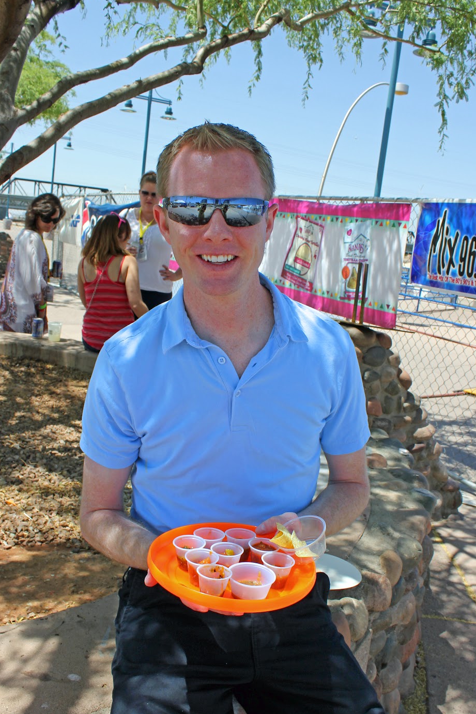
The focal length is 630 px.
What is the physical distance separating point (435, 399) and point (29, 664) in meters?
7.98

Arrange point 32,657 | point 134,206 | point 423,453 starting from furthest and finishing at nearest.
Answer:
point 134,206
point 423,453
point 32,657

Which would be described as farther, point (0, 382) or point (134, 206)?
point (134, 206)

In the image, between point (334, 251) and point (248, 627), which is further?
point (334, 251)

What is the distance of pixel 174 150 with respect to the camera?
188cm

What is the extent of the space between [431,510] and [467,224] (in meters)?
2.26

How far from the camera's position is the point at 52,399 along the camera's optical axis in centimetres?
588

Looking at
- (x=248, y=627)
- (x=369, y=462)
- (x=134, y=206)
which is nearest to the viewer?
(x=248, y=627)

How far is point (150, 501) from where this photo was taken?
1.83 metres

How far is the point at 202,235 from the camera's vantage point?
1.79 metres

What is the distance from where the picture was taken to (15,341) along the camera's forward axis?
688 cm

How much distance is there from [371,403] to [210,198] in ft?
11.9

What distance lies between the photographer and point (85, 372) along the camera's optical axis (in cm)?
672

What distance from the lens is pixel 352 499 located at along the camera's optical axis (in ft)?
6.26

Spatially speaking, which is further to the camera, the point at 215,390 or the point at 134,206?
the point at 134,206

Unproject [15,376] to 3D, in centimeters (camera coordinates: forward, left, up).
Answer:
(628, 221, -20)

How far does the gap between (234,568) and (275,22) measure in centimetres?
730

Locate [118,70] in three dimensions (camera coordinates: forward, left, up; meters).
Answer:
(6.17, 1.17, 2.80)

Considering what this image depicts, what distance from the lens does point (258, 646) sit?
5.17 ft

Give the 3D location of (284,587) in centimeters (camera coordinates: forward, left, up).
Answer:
(155, -11, -57)

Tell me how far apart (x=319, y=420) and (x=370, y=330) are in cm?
369

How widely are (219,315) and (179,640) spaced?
2.93ft

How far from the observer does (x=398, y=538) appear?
124 inches
